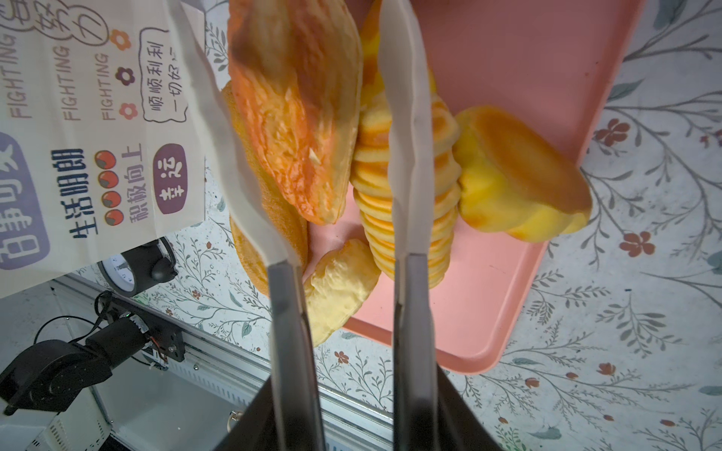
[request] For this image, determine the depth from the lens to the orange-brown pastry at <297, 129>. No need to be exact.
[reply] That's 122 mm.
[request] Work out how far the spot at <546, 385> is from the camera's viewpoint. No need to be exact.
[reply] Roughly 229 mm from the viewpoint.
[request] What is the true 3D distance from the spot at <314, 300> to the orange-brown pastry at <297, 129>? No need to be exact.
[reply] My estimate is 141 mm.
